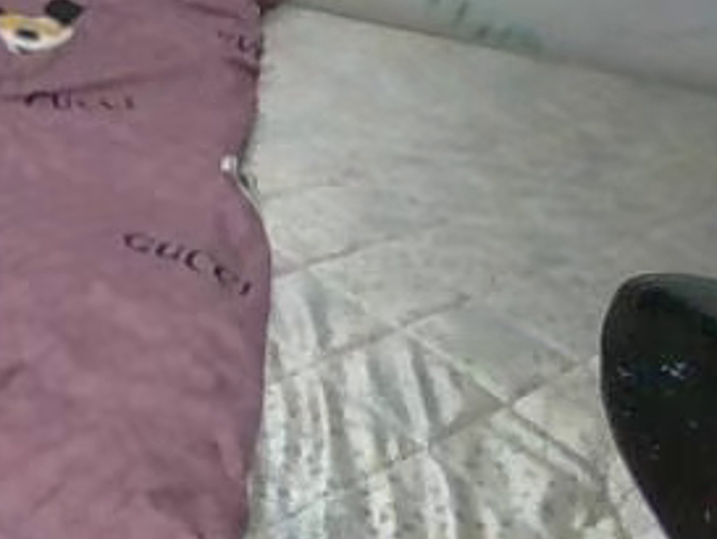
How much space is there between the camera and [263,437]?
65.9cm

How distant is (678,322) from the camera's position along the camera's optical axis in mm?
95

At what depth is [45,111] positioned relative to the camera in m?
0.899

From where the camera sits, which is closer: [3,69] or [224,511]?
[224,511]

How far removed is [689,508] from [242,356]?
0.619 meters

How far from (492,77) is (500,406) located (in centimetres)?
69.1

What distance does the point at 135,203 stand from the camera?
2.659ft

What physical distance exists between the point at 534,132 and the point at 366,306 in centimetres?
48.8

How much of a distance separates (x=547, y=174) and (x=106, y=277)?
1.846ft

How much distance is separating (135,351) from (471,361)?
0.850 feet

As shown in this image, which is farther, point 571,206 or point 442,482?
point 571,206

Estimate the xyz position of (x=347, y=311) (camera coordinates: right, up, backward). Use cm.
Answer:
(-1.0, -3.1, -80.6)

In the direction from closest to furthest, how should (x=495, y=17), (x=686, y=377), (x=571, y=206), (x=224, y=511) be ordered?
1. (x=686, y=377)
2. (x=224, y=511)
3. (x=571, y=206)
4. (x=495, y=17)

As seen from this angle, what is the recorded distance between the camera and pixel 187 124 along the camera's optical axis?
3.093 feet

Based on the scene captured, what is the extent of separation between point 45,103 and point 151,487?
1.586ft

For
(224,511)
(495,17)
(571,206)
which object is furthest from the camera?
(495,17)

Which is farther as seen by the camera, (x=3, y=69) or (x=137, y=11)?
(x=137, y=11)

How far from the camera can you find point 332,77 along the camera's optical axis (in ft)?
4.008

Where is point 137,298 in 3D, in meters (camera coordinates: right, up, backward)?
(-0.149, -0.020, -0.709)

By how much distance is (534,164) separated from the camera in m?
1.154

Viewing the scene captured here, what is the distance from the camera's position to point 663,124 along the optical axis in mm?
1368

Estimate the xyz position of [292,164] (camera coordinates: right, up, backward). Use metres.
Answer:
(-0.063, 0.098, -1.001)

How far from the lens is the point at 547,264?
962 millimetres
